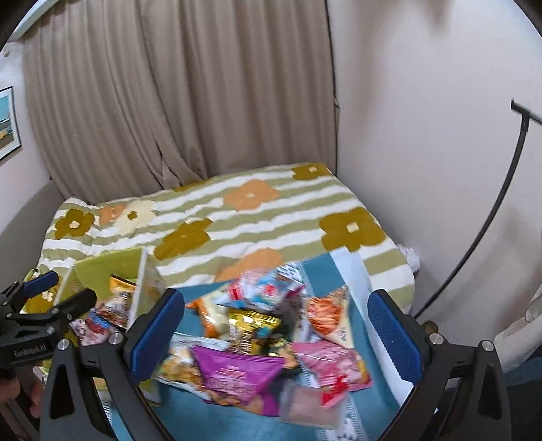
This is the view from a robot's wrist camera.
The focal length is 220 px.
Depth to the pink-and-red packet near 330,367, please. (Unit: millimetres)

About 236 millimetres from the camera.

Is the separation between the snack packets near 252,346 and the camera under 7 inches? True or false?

False.

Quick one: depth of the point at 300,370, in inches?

I'd estimate 11.3 inches.

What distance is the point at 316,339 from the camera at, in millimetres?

About 298 millimetres from the camera.

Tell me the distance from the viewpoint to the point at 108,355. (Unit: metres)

I'd estimate 0.049 metres.

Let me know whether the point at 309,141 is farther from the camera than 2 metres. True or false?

False.

